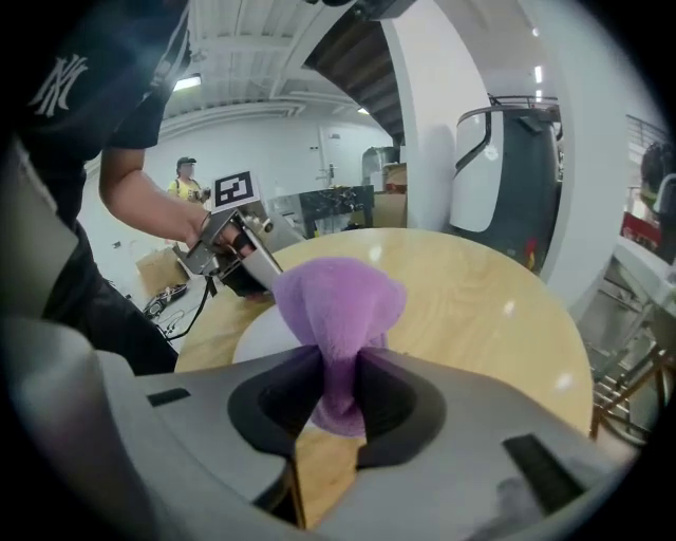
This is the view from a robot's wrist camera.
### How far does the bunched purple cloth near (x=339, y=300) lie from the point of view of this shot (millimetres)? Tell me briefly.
Close to 97 mm.

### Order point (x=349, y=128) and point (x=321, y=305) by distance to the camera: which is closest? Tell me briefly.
Point (x=321, y=305) is closest.

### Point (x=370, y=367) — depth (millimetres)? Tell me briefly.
The camera is 80 mm from point (x=370, y=367).

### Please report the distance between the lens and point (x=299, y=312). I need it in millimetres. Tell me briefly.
The depth is 110 mm.

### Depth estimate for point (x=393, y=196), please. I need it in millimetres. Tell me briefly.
Approximately 1040 mm.

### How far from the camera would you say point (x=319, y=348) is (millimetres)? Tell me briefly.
It's about 95 mm away.

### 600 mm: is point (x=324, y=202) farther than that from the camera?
yep

